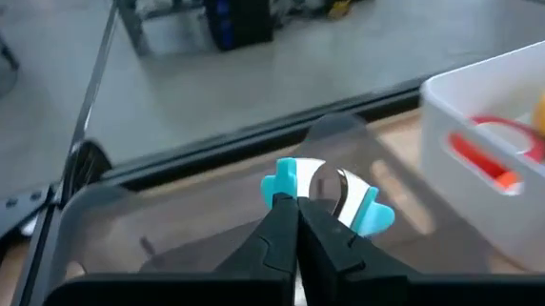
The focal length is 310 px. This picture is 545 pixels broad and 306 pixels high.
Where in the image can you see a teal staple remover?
(327, 193)

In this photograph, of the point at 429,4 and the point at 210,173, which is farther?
the point at 429,4

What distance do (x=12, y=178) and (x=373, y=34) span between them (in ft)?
8.537

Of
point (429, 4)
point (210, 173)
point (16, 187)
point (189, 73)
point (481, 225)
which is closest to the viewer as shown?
point (481, 225)

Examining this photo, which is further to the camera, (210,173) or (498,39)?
(498,39)

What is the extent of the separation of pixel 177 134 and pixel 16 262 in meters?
1.463

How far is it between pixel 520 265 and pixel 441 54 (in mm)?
2365

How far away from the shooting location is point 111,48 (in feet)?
8.766

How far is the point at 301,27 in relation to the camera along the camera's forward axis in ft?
8.963

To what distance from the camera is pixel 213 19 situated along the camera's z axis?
7.052 ft

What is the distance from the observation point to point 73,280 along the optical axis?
3.4 centimetres

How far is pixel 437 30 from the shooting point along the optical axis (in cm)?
252.7

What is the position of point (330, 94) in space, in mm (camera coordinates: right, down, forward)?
(349, -352, 1883)

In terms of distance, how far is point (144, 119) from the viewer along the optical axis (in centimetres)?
178.7

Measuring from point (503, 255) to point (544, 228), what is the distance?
44 millimetres

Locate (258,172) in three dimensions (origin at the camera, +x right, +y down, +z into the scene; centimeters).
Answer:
(-1.3, 1.8, 29.2)

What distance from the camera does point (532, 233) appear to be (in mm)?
184

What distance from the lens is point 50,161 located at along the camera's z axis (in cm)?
160.4
